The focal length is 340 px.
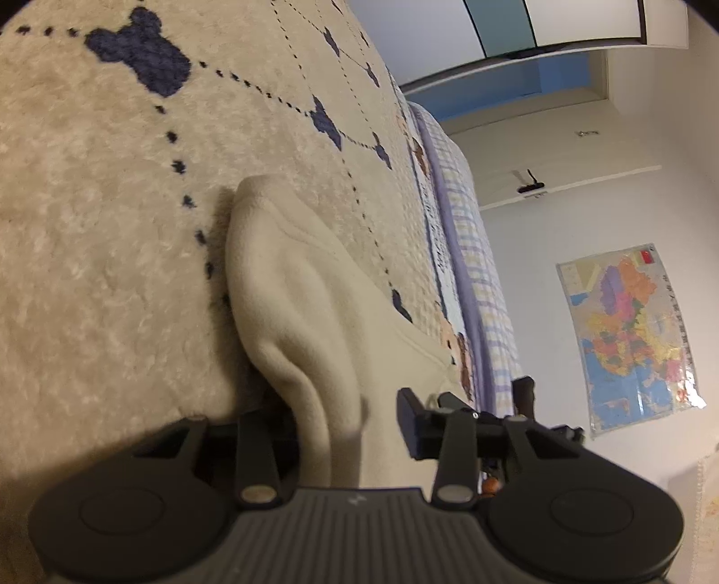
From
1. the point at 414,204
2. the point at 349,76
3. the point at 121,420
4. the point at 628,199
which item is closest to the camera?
the point at 121,420

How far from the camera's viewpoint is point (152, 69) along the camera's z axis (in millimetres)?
93

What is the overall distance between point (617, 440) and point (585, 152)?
71.32 inches

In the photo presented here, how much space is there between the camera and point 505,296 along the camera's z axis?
1828 millimetres

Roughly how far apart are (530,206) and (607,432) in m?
1.45

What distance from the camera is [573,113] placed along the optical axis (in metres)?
1.81

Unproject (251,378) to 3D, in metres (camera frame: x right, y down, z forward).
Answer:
(-0.039, 0.023, 0.119)

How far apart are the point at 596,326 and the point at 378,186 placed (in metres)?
1.73

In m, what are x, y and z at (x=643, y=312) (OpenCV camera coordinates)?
(1.599, -0.024, 1.378)

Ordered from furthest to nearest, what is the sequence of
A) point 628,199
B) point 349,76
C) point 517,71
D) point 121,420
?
point 517,71
point 628,199
point 349,76
point 121,420

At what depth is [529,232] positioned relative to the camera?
1.86 meters

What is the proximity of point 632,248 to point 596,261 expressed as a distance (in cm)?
28.0

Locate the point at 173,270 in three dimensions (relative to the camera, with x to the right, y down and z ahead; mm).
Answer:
(-61, -15, 98)

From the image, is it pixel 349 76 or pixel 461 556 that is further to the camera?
pixel 349 76

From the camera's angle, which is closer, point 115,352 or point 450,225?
point 115,352

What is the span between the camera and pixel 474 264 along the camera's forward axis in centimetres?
80.8

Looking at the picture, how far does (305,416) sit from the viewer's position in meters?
0.11

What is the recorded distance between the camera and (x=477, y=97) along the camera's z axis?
2486 millimetres

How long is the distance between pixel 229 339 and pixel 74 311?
0.06 meters

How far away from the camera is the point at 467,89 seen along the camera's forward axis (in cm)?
249.8

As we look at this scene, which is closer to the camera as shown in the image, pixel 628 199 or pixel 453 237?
pixel 453 237

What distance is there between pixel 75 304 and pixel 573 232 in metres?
2.23

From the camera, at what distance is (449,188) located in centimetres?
90.9
